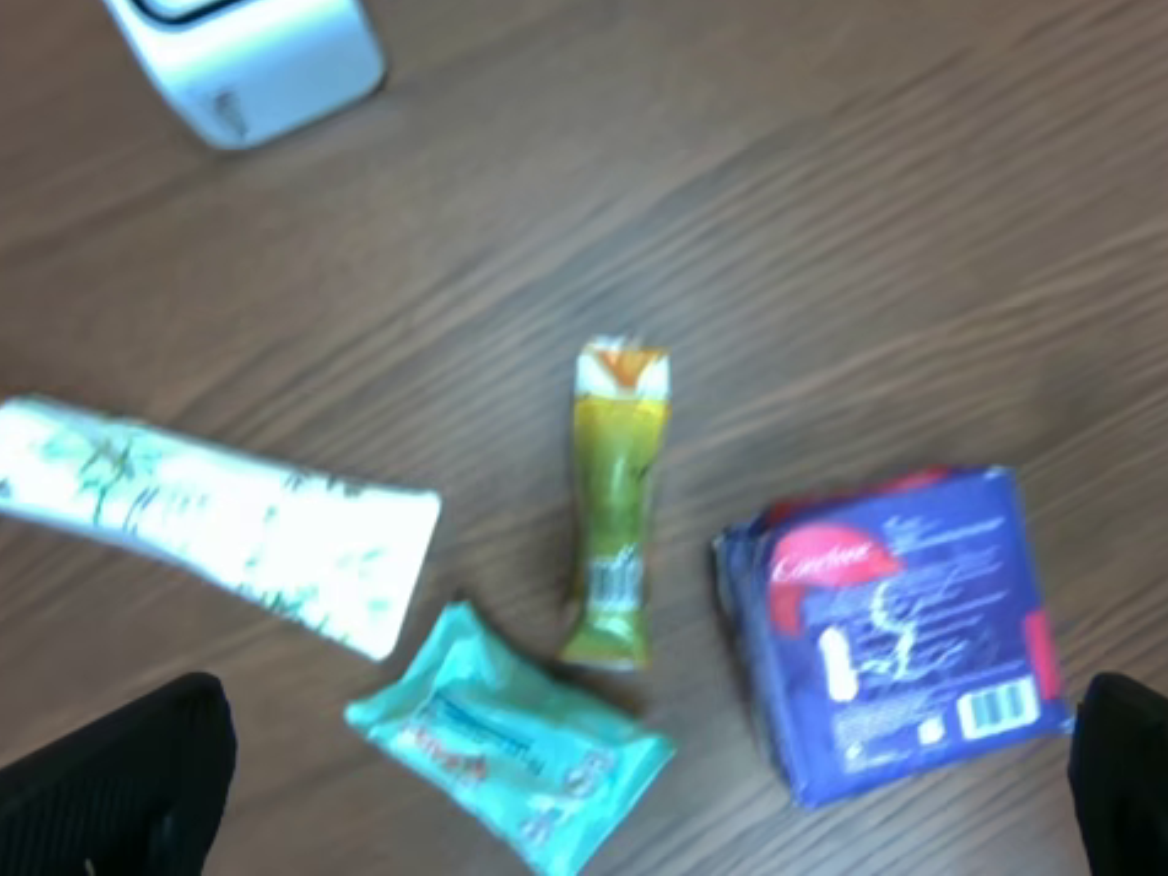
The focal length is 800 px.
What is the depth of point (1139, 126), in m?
0.401
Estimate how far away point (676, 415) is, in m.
0.384
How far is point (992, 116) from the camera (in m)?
0.397
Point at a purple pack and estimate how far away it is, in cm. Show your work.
Location: (882, 602)
Endpoints: (750, 667), (1038, 597)
Span in pixels = sqrt((1038 - 750)**2 + (667 - 597)**2) = 296 px
True span ~ 12.6 cm
Depth = focal length * true span / span in pixels = 800 * 12.6 / 296 = 34.1 cm
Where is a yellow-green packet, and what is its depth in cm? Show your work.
Location: (624, 371)
Endpoints: (604, 668), (625, 342)
Span in pixels = sqrt((625 - 604)**2 + (668 - 342)**2) = 327 px
True span ~ 13.2 cm
Depth = focal length * true span / span in pixels = 800 * 13.2 / 327 = 32.3 cm
